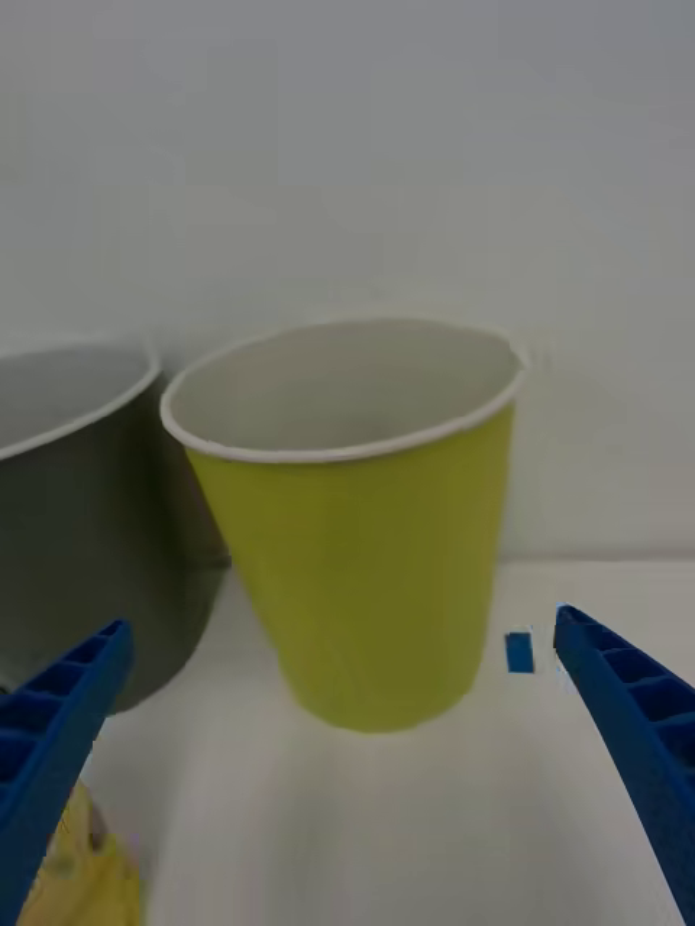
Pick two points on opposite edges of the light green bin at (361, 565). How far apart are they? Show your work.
Actual size ≈ 26.9 cm
Opposite edges: (297, 699), (351, 322)
Size in the image = sqrt((351 - 297)^2 + (699 - 322)^2) = 381 px
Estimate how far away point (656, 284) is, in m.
0.377
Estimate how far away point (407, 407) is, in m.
0.420
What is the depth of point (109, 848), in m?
0.276
